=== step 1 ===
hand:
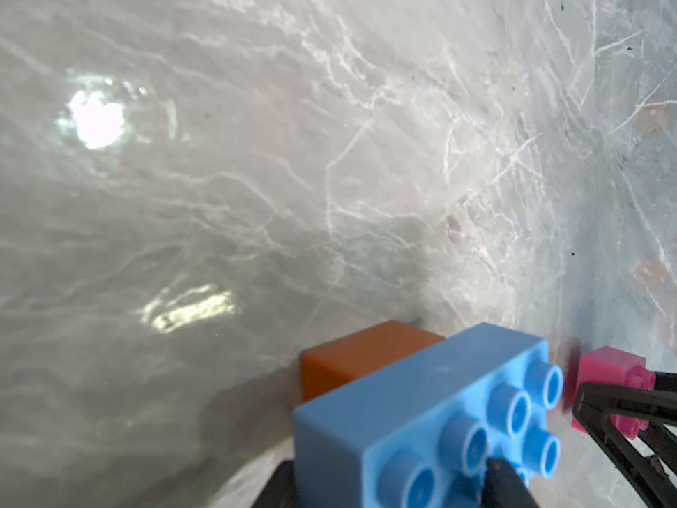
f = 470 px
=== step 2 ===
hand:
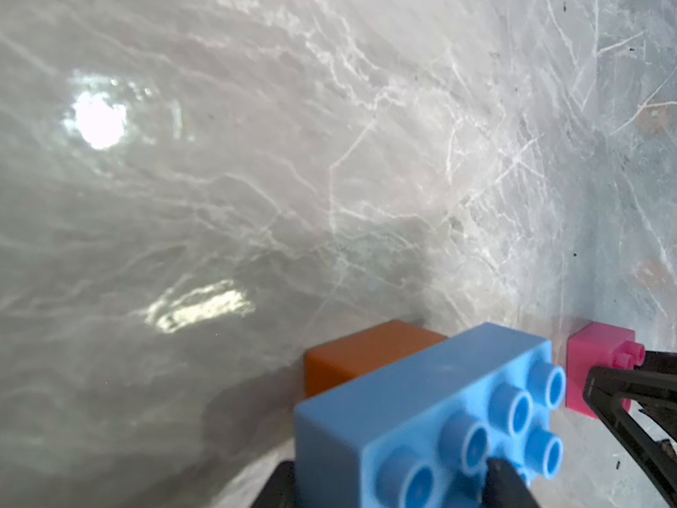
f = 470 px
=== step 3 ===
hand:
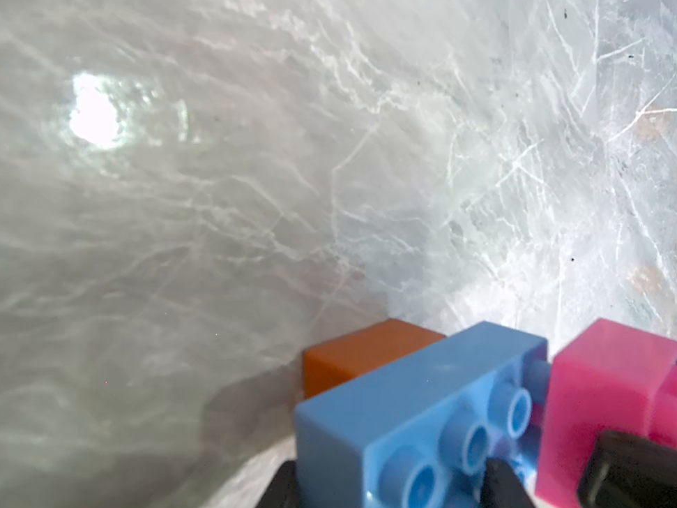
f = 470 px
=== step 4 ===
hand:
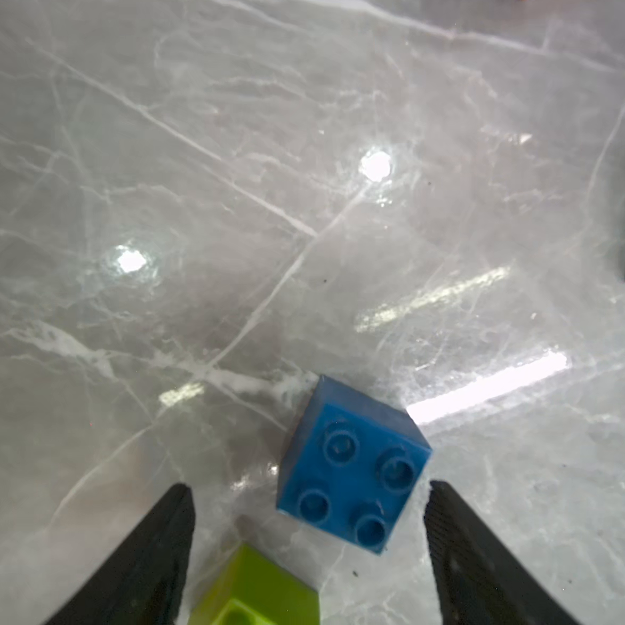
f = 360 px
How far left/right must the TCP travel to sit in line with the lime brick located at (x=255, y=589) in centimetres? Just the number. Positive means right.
-1.7
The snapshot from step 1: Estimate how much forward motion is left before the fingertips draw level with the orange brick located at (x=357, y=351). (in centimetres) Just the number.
2.5
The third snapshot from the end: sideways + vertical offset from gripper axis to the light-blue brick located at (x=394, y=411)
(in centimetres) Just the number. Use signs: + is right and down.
(0.0, -2.2)
